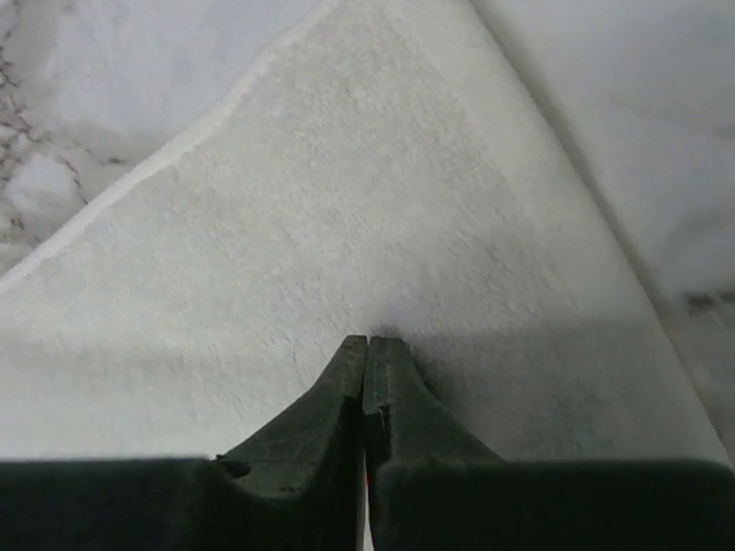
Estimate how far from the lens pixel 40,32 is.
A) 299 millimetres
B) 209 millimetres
B)
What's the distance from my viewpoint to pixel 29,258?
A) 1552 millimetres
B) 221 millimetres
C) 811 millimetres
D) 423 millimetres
B)
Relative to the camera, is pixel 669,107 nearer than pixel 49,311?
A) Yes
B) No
A)
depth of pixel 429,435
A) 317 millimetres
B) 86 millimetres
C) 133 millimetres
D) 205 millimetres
B)
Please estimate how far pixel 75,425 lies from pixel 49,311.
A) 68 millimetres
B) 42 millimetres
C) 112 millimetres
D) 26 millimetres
B)
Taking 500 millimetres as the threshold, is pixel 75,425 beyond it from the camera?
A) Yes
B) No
B)
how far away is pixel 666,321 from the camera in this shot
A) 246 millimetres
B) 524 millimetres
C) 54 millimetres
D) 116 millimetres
D)
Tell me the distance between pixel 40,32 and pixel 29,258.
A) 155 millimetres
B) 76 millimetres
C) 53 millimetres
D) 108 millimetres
B)
